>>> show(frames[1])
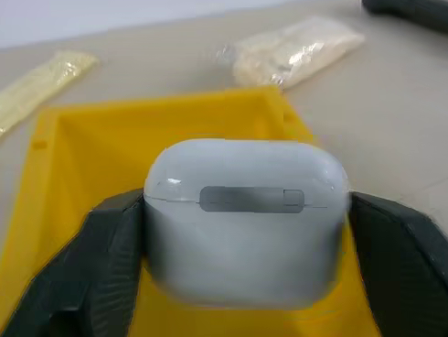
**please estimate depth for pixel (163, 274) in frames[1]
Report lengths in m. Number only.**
0.089

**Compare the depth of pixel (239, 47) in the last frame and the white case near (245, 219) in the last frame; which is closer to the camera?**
white case near (245, 219) in the last frame

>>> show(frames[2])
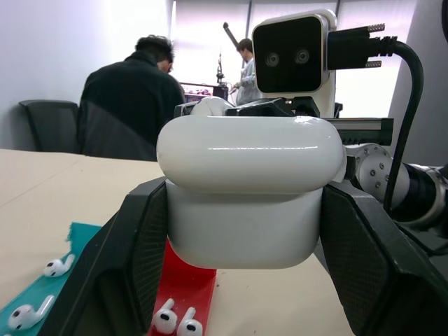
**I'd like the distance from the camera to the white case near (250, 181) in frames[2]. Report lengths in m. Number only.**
0.077

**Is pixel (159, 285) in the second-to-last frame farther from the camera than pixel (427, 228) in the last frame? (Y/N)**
N.

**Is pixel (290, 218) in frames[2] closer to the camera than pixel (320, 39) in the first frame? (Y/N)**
Y.

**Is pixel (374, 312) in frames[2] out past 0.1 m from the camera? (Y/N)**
N.

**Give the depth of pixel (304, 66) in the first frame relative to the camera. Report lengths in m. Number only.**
0.363

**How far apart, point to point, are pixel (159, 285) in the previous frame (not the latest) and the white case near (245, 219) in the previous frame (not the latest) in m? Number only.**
0.028

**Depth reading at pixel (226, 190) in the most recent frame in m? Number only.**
0.080

